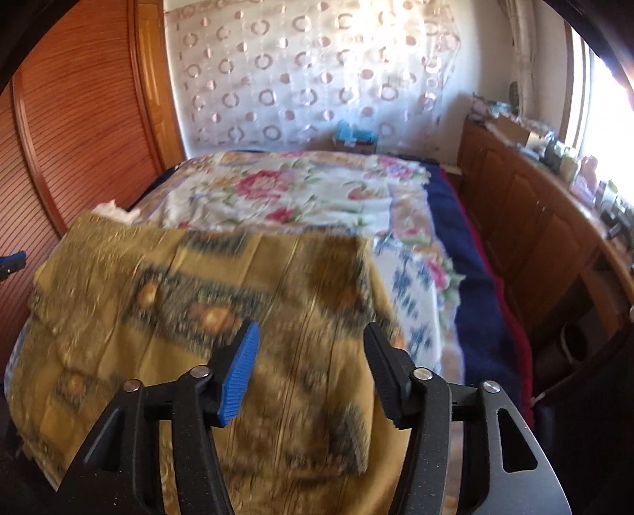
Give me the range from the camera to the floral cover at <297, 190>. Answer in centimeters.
approximately 97.6 centimeters

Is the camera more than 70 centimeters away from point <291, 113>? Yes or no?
yes

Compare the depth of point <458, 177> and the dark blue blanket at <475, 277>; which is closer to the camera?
the dark blue blanket at <475, 277>

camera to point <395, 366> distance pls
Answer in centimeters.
approximately 7.9 centimeters

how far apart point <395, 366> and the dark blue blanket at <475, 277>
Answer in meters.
approximately 0.673 meters

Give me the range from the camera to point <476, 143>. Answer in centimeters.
approximately 131.1 centimeters

